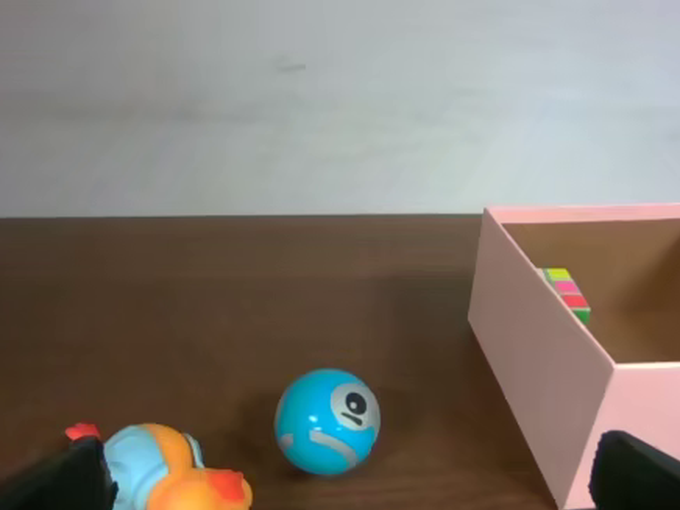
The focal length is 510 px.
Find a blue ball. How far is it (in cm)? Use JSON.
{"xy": [329, 410], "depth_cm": 26.1}
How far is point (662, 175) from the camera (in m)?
0.62
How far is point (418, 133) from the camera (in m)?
0.58
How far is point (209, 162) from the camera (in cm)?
58.2
